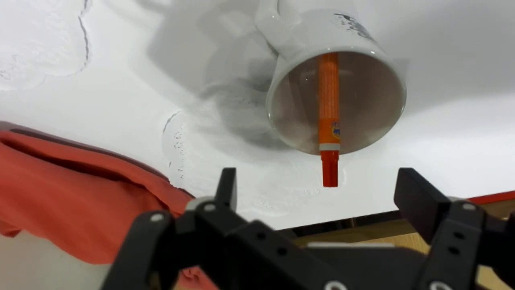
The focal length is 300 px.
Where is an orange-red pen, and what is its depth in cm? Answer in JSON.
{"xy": [328, 61], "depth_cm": 22.4}
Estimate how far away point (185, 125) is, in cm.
34.2
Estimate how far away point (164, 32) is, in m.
0.266
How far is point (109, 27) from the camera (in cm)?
26.6
